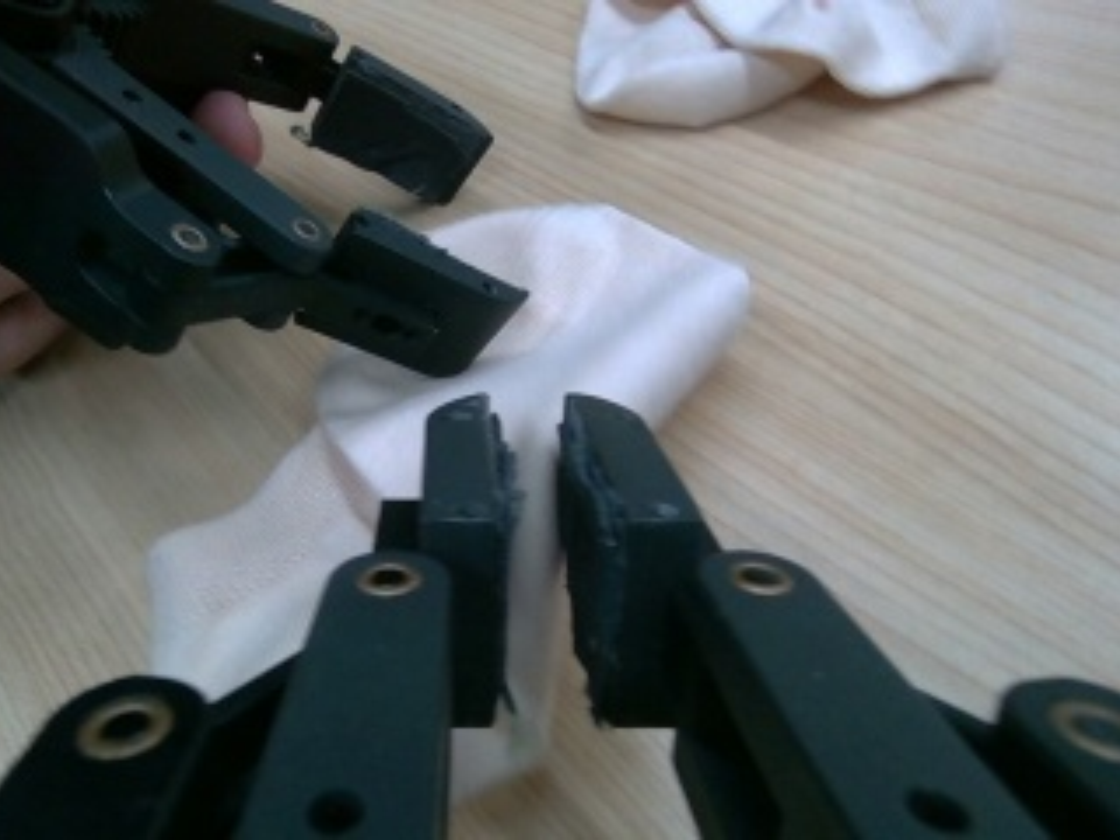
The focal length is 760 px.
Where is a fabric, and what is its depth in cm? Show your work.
Position in the image: (687, 61)
Edge pixels: (579, 63), (999, 63)
Size in the image = 999 - 579 = 420 px
Actual size ~ 10.9 cm
Depth = focal length * actual size / size in the image = 760 * 10.9 / 420 = 19.7 cm
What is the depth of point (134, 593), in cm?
14.6
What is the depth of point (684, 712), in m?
0.074
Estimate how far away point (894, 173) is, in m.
0.181
